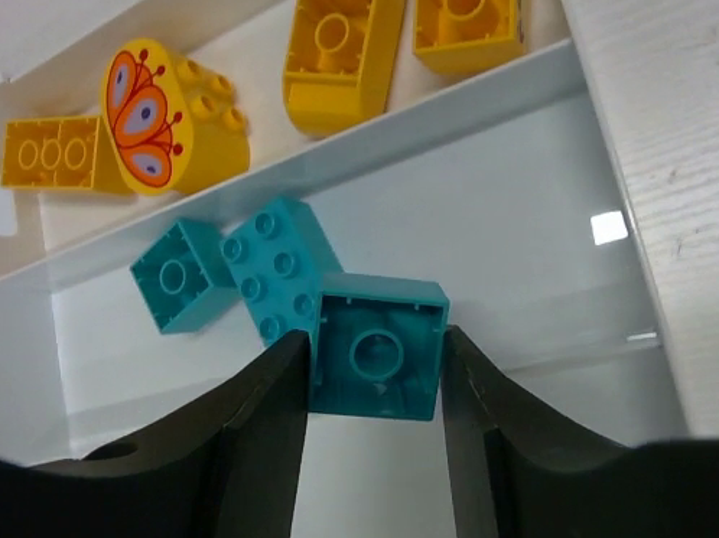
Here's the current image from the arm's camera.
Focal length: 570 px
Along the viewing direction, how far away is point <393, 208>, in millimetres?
About 200 mm from the camera.
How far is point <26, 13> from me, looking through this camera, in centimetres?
It's roughly 31.3 cm from the lens.
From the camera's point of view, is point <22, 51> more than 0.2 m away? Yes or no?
yes
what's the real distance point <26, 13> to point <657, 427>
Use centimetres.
approx 35.6 cm
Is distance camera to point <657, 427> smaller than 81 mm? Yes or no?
no
